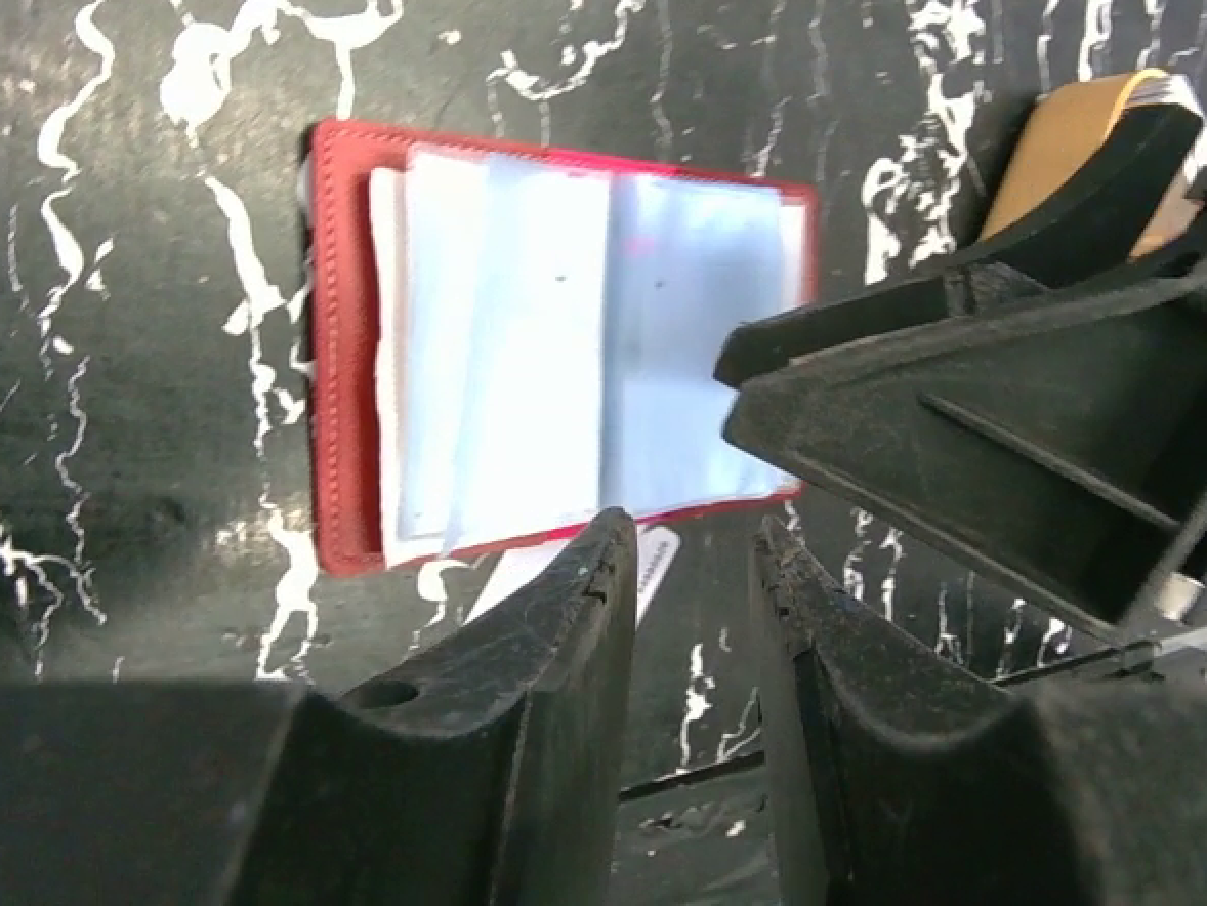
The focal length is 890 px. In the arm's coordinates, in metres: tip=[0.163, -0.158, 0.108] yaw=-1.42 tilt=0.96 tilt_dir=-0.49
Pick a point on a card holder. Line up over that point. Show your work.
Card holder: at (353, 394)
Where the gripper would land: (463, 452)
Offset right in the image ≈ -0.023 m
Offset up in the image ≈ 0.016 m
Image right, in the arm's axes = (cos(yaw), sin(yaw)) = (cos(-1.42), sin(-1.42)) = (0.150, -0.989)
Image up, in the arm's axes = (-sin(yaw), cos(yaw)) = (0.989, 0.150)
Move = offset right × image right + offset up × image up = -0.023 × (0.150, -0.989) + 0.016 × (0.989, 0.150) = (0.012, 0.025) m
New position = tip + move = (0.163, -0.158) + (0.012, 0.025) = (0.175, -0.133) m
Distance to move = √(0.012² + 0.025²) = 0.028 m
Lined up already (within 0.02 m)? 0.028 ≥ 0.02, so no
